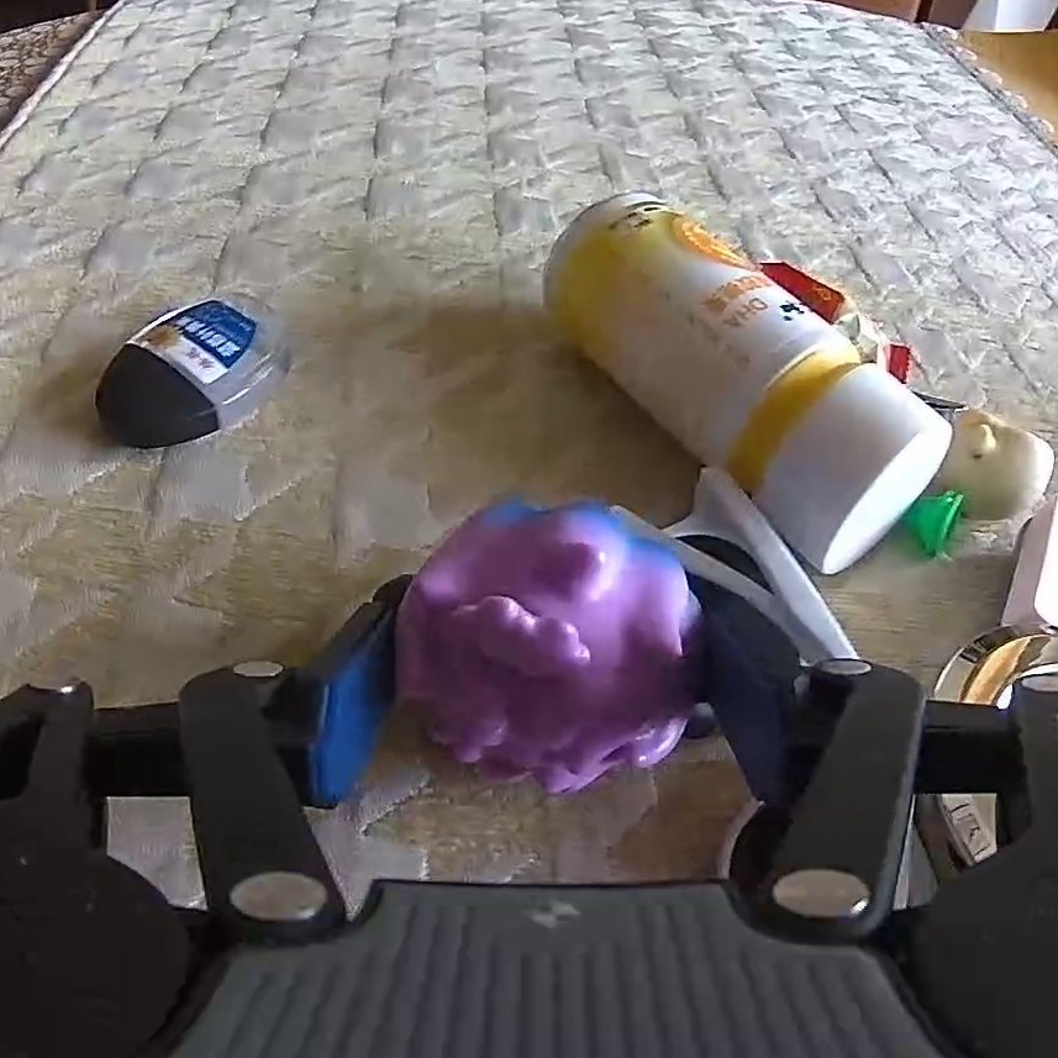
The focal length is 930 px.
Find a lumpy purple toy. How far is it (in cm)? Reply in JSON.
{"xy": [543, 630], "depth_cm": 12.3}
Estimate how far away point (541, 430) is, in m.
0.236
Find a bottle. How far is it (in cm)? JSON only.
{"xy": [748, 379], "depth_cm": 20.2}
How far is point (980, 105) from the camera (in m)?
0.483
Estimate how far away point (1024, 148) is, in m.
0.444
